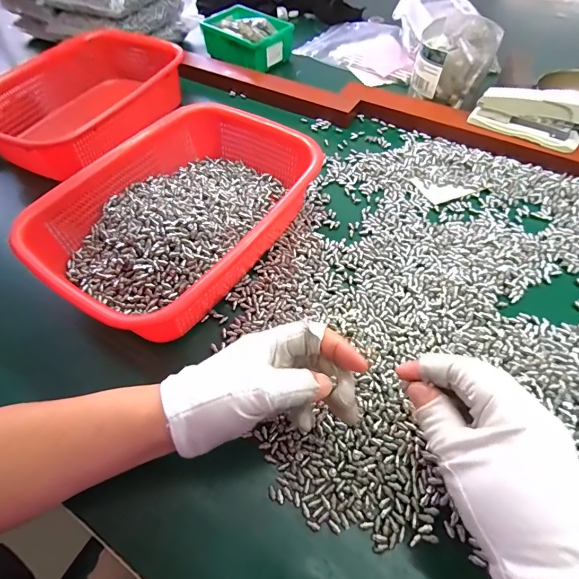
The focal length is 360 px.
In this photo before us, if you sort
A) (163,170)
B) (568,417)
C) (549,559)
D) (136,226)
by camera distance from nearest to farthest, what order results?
1. (549,559)
2. (568,417)
3. (136,226)
4. (163,170)

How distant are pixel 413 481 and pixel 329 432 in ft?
0.225

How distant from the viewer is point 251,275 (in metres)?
0.375

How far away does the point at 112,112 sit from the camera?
0.448 m

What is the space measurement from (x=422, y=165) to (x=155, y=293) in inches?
14.14

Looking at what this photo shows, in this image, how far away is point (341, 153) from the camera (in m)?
0.493

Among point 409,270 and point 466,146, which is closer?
point 409,270

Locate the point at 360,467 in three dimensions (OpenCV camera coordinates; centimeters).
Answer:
(5.3, 13.5, 27.0)

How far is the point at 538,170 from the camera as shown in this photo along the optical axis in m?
0.448

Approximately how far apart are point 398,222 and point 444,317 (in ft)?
0.432

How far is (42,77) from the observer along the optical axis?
52.6 centimetres

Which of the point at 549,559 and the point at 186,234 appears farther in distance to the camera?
the point at 186,234

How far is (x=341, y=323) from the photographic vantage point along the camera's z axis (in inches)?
13.11

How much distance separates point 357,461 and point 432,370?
102mm

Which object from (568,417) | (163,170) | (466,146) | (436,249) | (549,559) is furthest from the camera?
(466,146)

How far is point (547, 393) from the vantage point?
0.987 feet

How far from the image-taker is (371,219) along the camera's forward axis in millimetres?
420

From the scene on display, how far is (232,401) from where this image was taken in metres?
0.208

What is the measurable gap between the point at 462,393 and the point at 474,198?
310mm

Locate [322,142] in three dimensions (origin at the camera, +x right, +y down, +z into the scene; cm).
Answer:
(4.6, -20.9, 51.2)

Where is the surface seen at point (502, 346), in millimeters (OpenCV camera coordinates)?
(186, 50, 323)

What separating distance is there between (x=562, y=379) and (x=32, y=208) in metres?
0.499

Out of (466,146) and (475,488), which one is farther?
(466,146)
